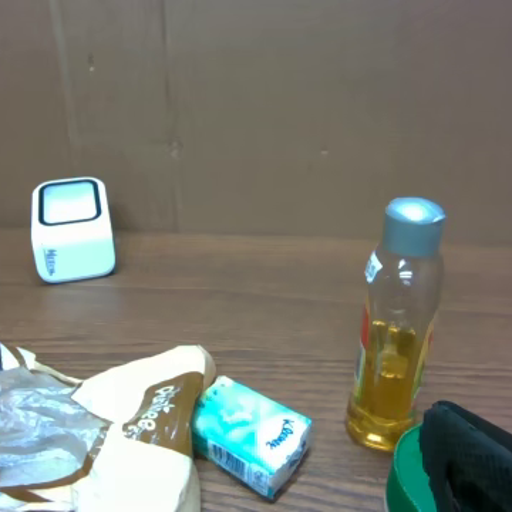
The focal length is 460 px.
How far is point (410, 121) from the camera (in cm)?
53.2
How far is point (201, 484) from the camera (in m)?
0.29
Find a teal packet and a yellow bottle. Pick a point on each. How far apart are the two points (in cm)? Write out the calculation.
Teal packet: pixel (252, 434), depth ≈ 29.3 cm
Yellow bottle: pixel (403, 272), depth ≈ 26.1 cm
Offset in the image plane ≈ 13.3 cm
Depth offset = 29.3 - 26.1 = 3.2 cm
Straight-line distance = √(offset in the image plane² + depth offset²) = √(13.3² + 3.2²) = 13.7 cm
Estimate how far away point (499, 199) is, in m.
0.55
